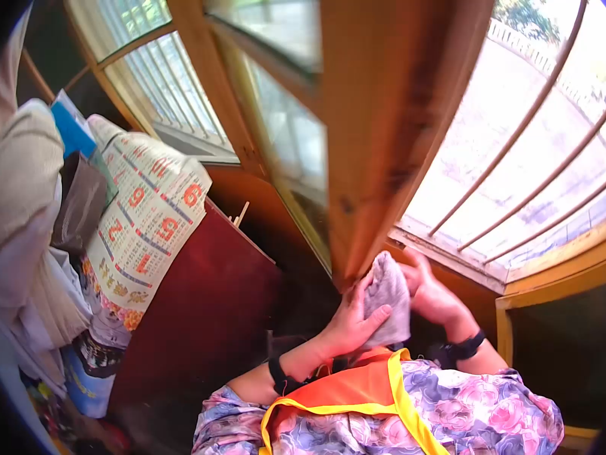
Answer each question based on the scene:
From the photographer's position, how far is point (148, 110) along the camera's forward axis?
3.136ft

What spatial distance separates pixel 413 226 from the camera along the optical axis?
640 mm

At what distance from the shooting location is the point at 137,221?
0.251 m

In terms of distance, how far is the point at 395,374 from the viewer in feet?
0.755

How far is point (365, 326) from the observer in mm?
314

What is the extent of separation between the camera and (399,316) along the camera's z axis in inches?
11.92

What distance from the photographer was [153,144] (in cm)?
31.3

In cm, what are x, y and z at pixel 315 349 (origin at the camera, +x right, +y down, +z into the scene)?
(1.6, 18.1, 31.2)

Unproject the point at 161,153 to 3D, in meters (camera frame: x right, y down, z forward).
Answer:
(-0.220, -0.110, 0.299)

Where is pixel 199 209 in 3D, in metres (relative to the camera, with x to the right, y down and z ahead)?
(-0.154, -0.025, 0.322)

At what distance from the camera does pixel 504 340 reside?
0.435m

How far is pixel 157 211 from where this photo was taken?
0.839 ft
